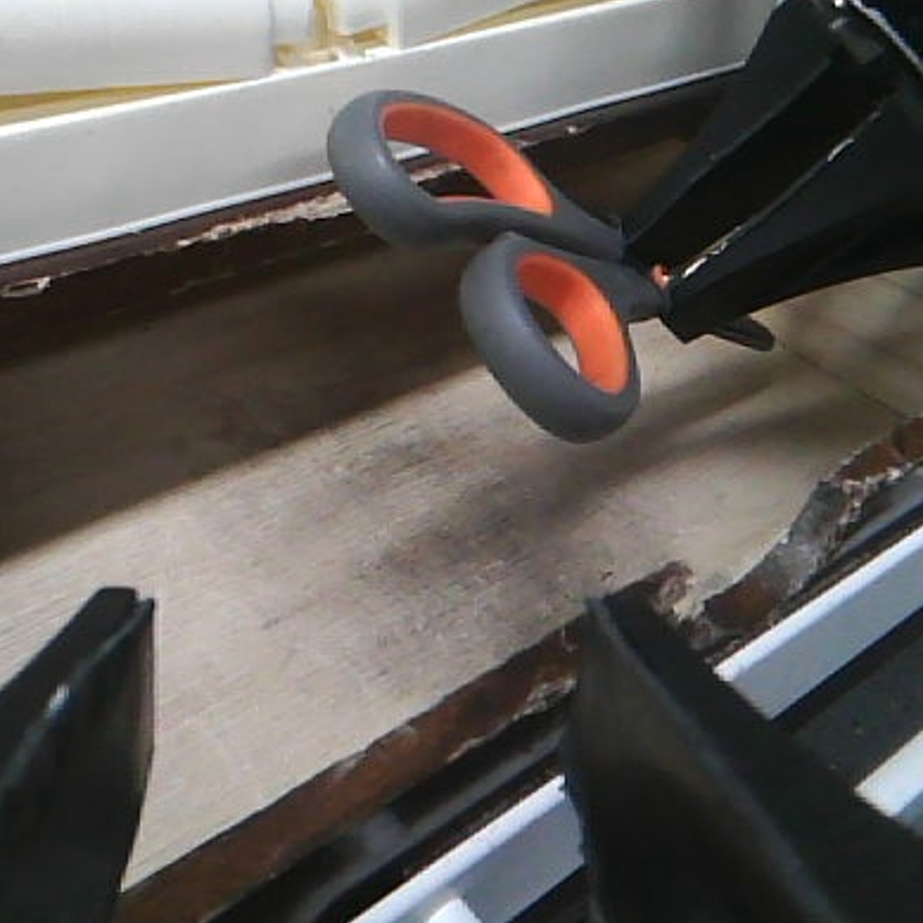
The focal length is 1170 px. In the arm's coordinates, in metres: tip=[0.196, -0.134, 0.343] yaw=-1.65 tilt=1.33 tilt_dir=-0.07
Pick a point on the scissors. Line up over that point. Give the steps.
Scissors: pixel (554, 257)
Spot straight below the gripper: below the picture
Gap right in the picture ≈ 0.036 m
Gap up in the picture ≈ 0.123 m
Picture right, in the arm's axes = (cos(yaw), sin(yaw)) = (cos(-1.65), sin(-1.65)) = (-0.079, -0.997)
Picture up, in the arm's axes = (-sin(yaw), cos(yaw)) = (0.997, -0.079)
Move = gap right × picture right + gap up × picture up = 0.036 × (-0.079, -0.997) + 0.123 × (0.997, -0.079) = (0.120, -0.046) m
Goal = tip + move = (0.196, -0.134) + (0.120, -0.046) = (0.316, -0.180) m
Length of the move = √(0.120² + (-0.046)²) = 0.129 m
Lined up already (within 0.02 m)? 0.129 ≥ 0.02, so no
